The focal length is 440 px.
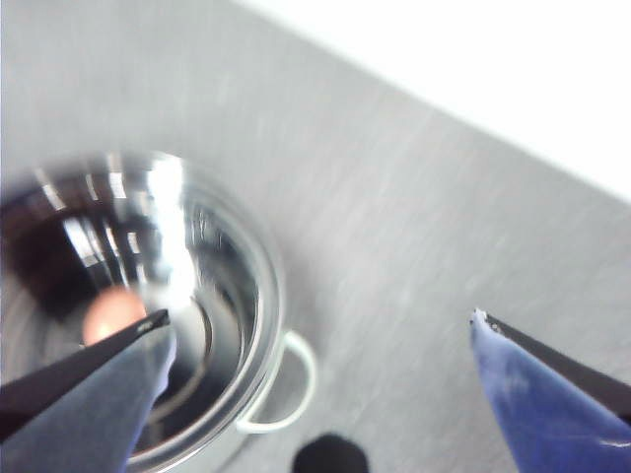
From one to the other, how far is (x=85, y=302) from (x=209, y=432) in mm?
193

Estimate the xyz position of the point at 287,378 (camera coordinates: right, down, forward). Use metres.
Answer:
(-0.035, 0.140, 0.432)

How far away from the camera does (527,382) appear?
91mm

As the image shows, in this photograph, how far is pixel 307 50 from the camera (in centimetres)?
70.3

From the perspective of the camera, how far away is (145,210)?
359mm

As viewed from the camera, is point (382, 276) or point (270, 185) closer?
point (382, 276)

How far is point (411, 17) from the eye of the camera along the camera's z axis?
2.045 feet

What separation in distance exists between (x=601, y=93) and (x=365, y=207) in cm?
33.7

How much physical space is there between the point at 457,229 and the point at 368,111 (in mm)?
222

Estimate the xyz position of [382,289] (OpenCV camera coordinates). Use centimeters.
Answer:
(6.7, 6.2, 50.7)

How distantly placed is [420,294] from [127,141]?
1.310 ft

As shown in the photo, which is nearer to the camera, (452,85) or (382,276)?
(382,276)

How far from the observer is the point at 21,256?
34.6 centimetres

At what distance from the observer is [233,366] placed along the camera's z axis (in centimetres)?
39.9

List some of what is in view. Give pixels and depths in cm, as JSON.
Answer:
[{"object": "brown egg", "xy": [110, 313], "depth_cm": 34.8}, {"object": "small dark blob", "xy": [329, 454], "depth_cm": 40.4}]

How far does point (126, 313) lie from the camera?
1.138ft

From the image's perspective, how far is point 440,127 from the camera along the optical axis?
0.670 metres

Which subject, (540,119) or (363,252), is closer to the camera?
(363,252)
